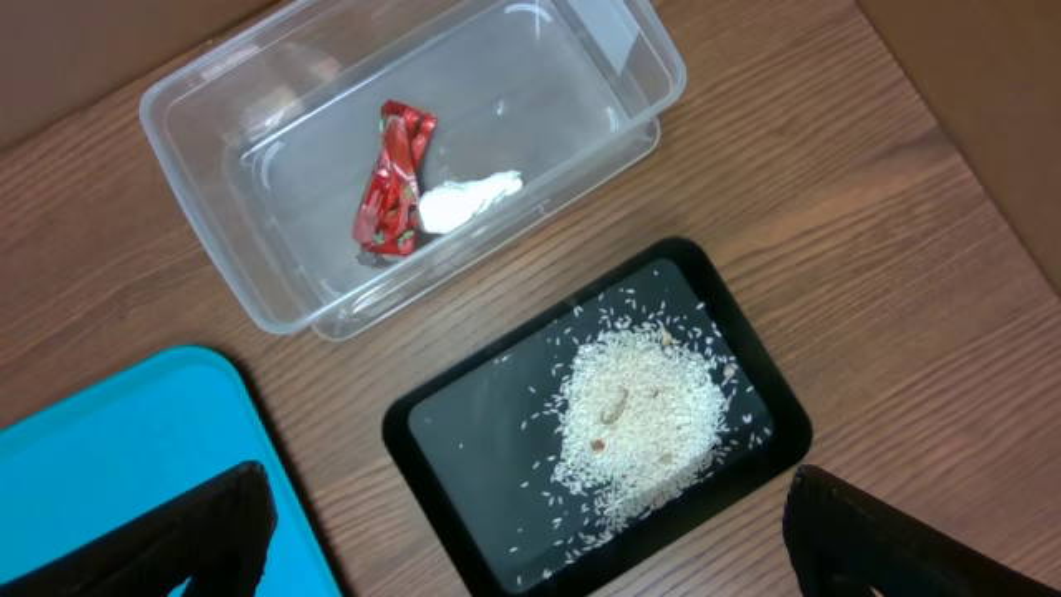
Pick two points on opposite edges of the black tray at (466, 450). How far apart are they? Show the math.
Physical span: about 28.3 cm
Edges: (436, 532), (754, 337)
Span in pixels = sqrt((754 - 436)^2 + (532 - 337)^2) = 373 px
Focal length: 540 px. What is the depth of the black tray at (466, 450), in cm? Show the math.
Depth = focal length * physical span / span in pixels = 540 * 28.3 / 373 = 41.0 cm
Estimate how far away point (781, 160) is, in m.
0.442
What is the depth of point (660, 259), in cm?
43.2
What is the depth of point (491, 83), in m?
0.443
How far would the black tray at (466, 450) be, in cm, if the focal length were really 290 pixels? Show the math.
Depth = focal length * physical span / span in pixels = 290 * 28.3 / 373 = 22.0 cm
